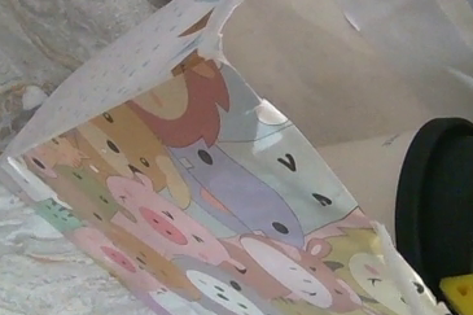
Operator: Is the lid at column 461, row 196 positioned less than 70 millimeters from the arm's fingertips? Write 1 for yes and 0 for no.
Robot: 0
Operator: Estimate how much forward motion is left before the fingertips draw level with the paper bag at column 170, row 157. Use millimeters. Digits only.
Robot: 90
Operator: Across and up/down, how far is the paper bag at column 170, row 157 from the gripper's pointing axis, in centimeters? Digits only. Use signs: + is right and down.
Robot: (-2.0, 3.3)
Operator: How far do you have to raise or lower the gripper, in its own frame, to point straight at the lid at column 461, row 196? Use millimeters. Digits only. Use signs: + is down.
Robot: 48
